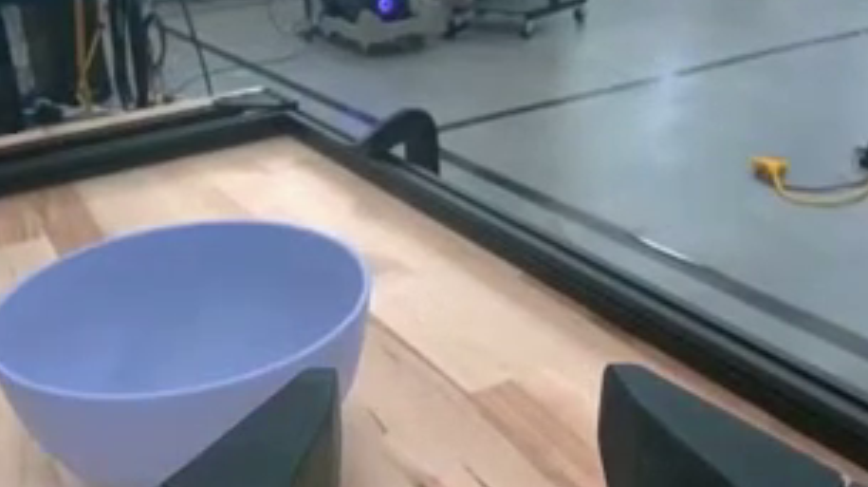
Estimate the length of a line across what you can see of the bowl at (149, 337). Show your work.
Physical size: about 14.5 cm
Opposite edges: (21, 416), (352, 251)
Size in the image = sqrt((352 - 21)^2 + (416 - 251)^2) = 370 px
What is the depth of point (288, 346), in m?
0.416
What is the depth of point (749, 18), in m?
4.903
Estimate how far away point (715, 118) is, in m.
3.572
